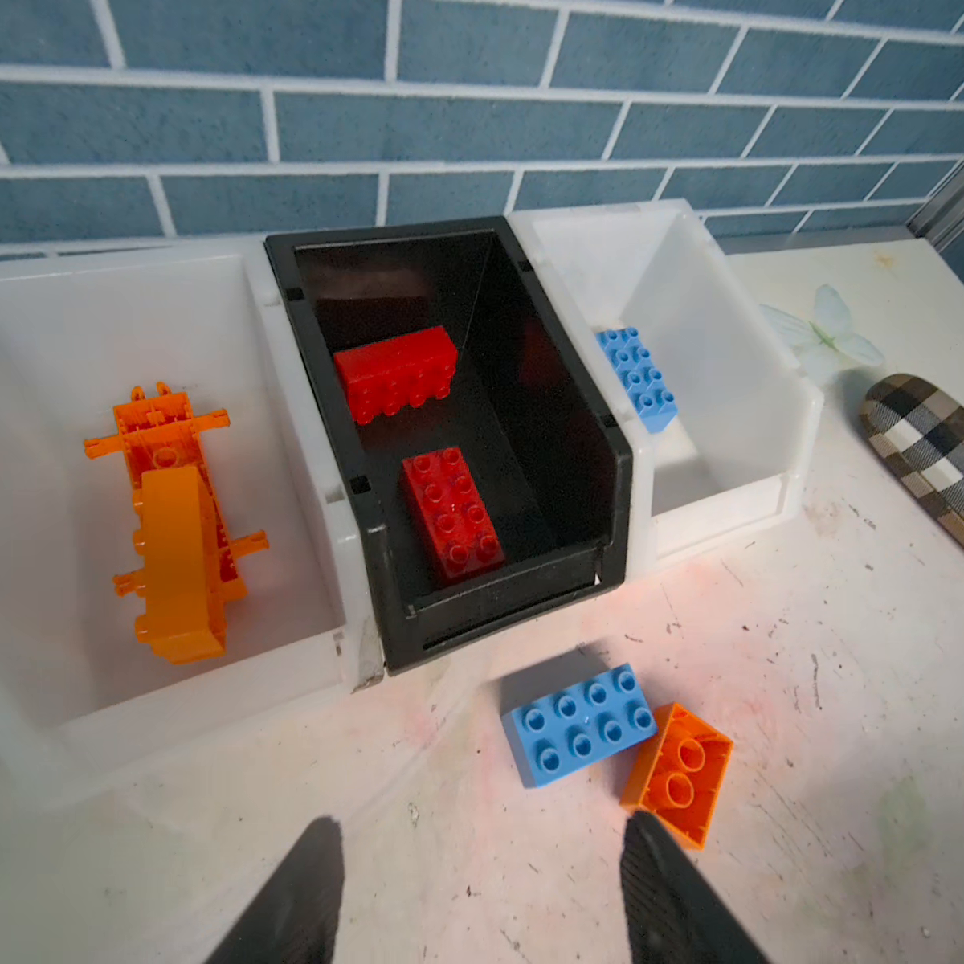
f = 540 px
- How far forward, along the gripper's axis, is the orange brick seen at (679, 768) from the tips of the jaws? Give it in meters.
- 0.104 m.
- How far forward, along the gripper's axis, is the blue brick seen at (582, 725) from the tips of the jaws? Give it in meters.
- 0.113 m.
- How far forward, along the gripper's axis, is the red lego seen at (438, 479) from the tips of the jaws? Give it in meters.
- 0.188 m.
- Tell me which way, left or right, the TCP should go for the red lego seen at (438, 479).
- Left.
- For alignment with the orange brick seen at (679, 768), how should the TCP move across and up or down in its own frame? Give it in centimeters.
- 8.7 cm right, 11.3 cm down.
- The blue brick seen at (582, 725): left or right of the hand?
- Right.
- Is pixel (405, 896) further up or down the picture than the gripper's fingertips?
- Down.
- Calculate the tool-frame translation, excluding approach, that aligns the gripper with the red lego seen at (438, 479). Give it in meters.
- 0.022 m left, 0.020 m down.
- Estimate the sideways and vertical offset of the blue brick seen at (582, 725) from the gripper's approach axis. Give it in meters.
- 0.045 m right, 0.098 m down.
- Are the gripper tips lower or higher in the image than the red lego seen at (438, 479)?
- Lower.
